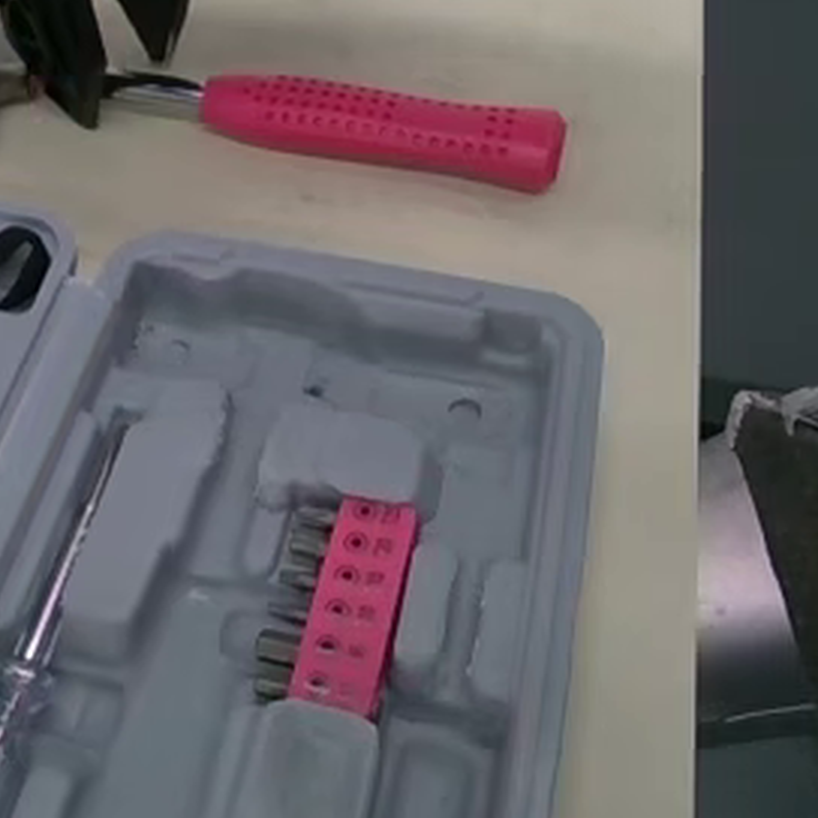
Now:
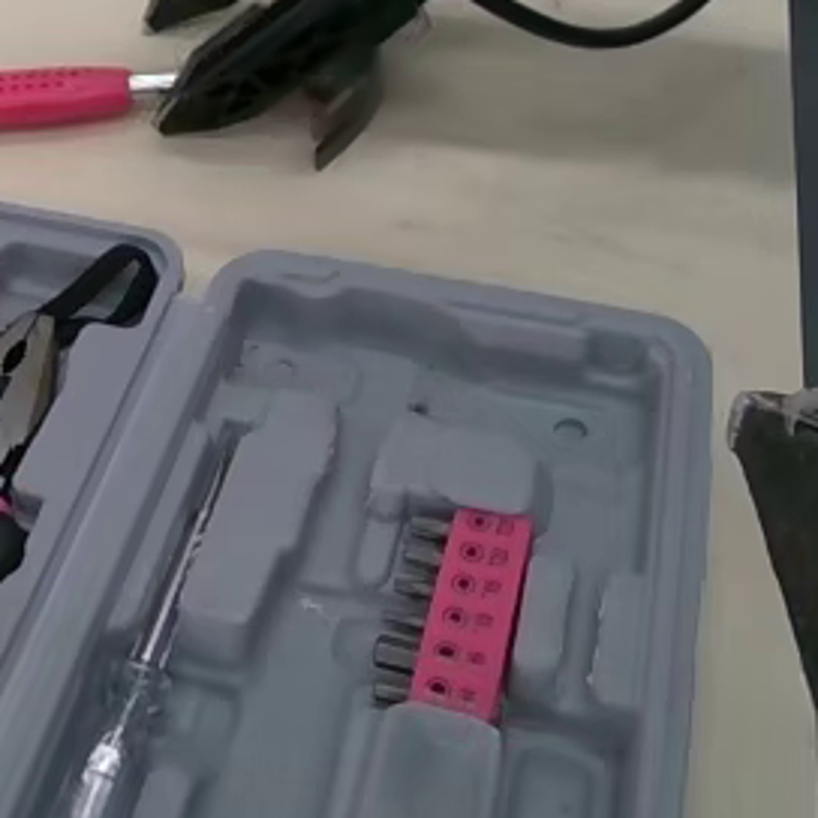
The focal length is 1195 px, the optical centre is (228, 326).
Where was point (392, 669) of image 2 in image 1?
[274, 663]
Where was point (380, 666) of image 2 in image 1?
[262, 660]
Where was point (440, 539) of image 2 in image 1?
[326, 529]
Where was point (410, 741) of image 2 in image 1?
[287, 739]
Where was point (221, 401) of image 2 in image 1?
[111, 388]
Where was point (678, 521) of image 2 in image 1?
[563, 507]
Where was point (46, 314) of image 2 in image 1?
out of view
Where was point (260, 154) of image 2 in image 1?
[162, 126]
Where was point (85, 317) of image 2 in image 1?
out of view
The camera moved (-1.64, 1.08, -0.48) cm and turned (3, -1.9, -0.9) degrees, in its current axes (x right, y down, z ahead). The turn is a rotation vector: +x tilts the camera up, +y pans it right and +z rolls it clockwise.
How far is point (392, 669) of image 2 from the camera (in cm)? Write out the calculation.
Match in image 1: (274, 663)
Lens distortion: small
Without the rotation = (274, 663) rotated by (-3, 1.9, 0.9) degrees = (309, 733)
Disparity in x = 309 - 392 = -83 px
Pixels from centre = 309 - 228 = 81 px
Depth = (focal length * move right - pixels from centre * move ahead) / disparity = (1195 * (-1.64) - 81 * (-0.48)) / (-83) = (-1959.8 - (-38.88)) / (-83) = -1920.92 / (-83) = 23.1 cm
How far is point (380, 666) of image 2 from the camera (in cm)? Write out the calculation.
Match in image 1: (262, 660)
Lens distortion: small
Without the rotation = (262, 660) rotated by (-3, 1.9, 0.9) degrees = (297, 730)
Disparity in x = 297 - 380 = -83 px
Pixels from centre = 297 - 228 = 69 px
Depth = (focal length * move right - pixels from centre * move ahead) / disparity = (1195 * (-1.64) - 69 * (-0.48)) / (-83) = (-1959.8 - (-33.12)) / (-83) = -1926.68 / (-83) = 23.2 cm
